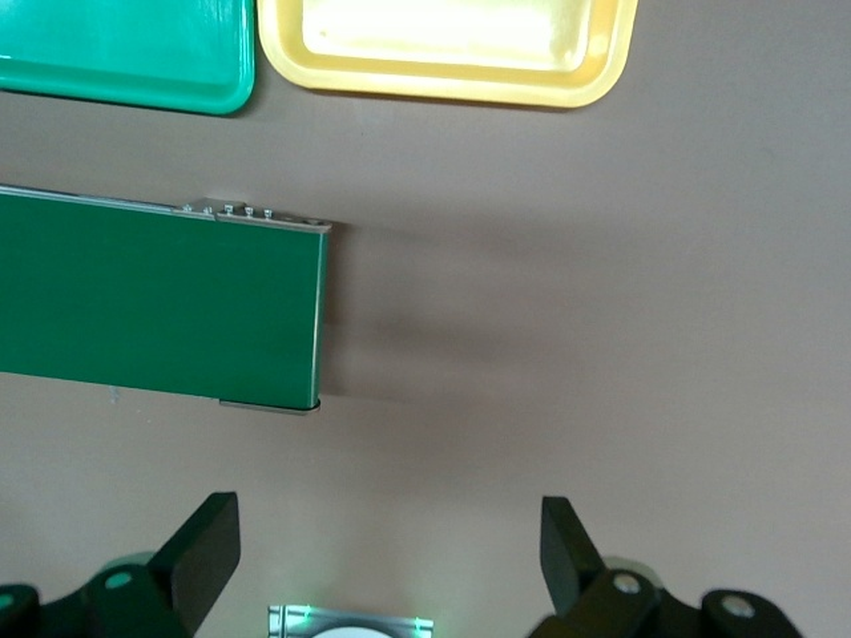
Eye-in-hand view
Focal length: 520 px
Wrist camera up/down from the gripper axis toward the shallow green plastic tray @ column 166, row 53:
Up
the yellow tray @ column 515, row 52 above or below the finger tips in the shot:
Above
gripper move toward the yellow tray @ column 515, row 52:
Right 8cm, up 24cm, forward 26cm
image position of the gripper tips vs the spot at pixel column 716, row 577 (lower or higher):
Higher
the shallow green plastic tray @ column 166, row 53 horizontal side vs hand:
Left
